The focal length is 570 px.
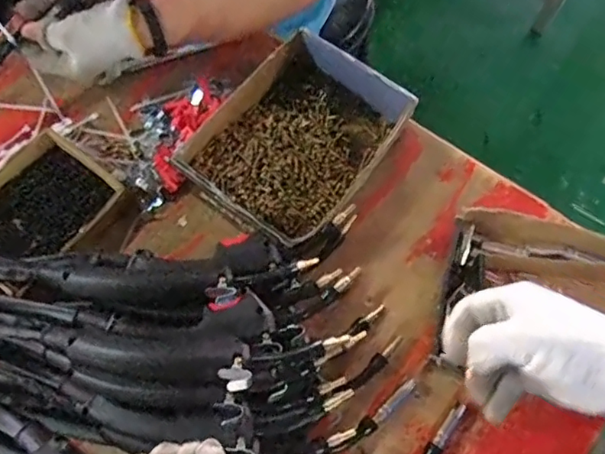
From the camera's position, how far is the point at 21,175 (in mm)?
728

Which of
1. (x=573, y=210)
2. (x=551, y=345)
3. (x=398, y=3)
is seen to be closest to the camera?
(x=551, y=345)

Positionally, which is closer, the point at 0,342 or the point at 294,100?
the point at 0,342

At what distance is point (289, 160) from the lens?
0.72 metres

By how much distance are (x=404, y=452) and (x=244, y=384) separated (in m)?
0.23

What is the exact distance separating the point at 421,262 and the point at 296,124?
0.24 meters

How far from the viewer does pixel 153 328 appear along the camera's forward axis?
55.0cm

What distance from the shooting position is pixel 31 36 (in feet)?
2.21

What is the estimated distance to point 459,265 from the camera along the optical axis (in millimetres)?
665

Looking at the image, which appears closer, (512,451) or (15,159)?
(512,451)

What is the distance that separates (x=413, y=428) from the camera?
617 millimetres

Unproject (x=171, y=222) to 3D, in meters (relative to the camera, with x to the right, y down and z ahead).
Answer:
(-0.160, -0.006, 0.696)

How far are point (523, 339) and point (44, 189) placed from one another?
1.942ft

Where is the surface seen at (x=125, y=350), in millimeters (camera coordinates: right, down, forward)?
(-159, 111, 515)

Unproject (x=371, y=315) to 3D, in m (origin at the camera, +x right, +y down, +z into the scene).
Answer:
(0.078, 0.100, 0.644)

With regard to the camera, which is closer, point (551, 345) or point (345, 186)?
point (551, 345)

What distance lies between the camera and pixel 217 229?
68.8 centimetres

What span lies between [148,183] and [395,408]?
0.40 m

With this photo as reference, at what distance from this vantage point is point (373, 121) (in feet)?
2.46

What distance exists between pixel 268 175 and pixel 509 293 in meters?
0.35

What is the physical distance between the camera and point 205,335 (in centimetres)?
54.1

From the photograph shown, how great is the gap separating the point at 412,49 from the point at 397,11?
0.15m

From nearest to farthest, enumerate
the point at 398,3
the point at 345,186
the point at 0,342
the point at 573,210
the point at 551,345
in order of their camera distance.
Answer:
the point at 551,345 < the point at 0,342 < the point at 345,186 < the point at 573,210 < the point at 398,3
